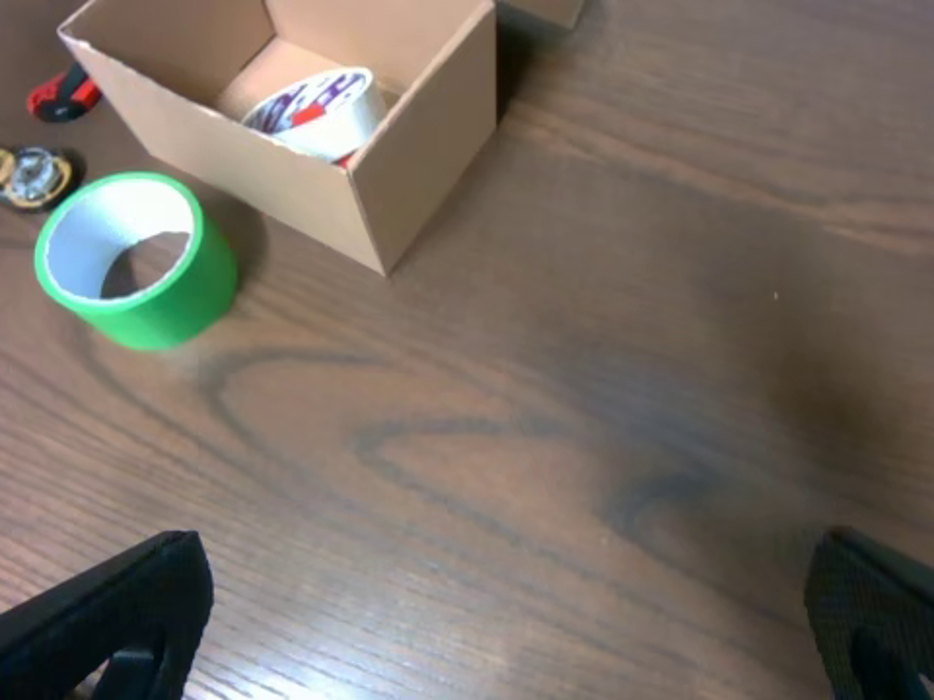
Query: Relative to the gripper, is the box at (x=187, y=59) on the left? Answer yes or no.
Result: Yes
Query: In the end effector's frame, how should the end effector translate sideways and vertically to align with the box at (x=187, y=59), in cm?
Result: The gripper should go 20.4 cm to the left and 7.3 cm up.
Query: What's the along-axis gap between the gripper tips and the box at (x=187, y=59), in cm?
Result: 36.6 cm from the fingertips.
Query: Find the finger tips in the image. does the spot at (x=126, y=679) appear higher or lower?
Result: The spot at (x=126, y=679) is lower in the image.
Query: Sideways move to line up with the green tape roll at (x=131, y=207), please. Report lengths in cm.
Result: About 22.0 cm to the left, I think.
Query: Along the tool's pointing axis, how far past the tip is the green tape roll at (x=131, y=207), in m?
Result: That'd be 0.294 m.
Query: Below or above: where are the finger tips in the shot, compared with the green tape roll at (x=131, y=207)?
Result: The finger tips appear below the green tape roll at (x=131, y=207) in the shot.
